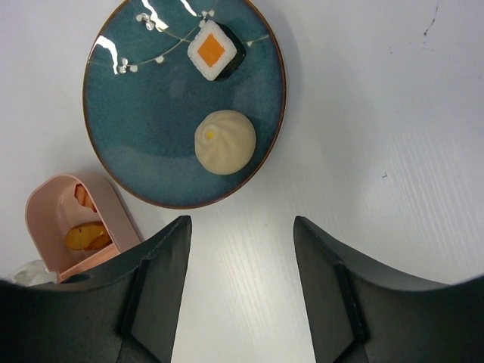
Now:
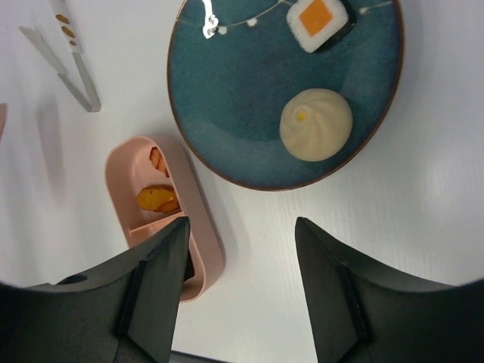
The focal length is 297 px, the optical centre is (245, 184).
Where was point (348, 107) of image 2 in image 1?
[249, 123]
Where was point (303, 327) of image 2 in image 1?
[248, 336]
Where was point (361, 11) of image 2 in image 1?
[248, 44]
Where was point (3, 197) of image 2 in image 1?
out of view
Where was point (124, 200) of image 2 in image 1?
[51, 244]
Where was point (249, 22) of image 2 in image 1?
[157, 59]
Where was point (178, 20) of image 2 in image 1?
[89, 62]
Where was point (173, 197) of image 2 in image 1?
[103, 231]
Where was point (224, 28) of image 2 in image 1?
[135, 66]
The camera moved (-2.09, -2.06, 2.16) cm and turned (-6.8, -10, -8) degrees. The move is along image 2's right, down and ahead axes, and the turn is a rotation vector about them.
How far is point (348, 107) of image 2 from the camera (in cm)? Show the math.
Match in image 1: (249, 123)
Lens distortion: small
Corrected for the turn = (249, 123) rotated by (6.8, 10, 8) degrees = (314, 88)
Parallax in x = 314 − 348 = -34 px
Pixels from centre = 314 − 245 = 69 px
Depth = (focal length × move right − pixels from centre × move ahead) ÷ parallax = (297 × (-2.09) − 69 × 2.16) ÷ (-34) = (-620.73 − 149.04) ÷ (-34) = -769.77 ÷ (-34) = 22.6 cm
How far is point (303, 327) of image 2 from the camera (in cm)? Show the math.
Match in image 1: (248, 336)
Lens distortion: small
Corrected for the turn = (248, 336) rotated by (6.8, 10, 8) degrees = (281, 298)
Parallax in y = 298 − 327 = -29 px
Pixels from centre = 298 − 184 = 114 px
Depth = (focal length × move down − pixels from centre × move ahead) ÷ parallax = (297 × (-2.06) − 114 × 2.16) ÷ (-29) = (-611.82 − 246.24) ÷ (-29) = -858.06 ÷ (-29) = 29.6 cm
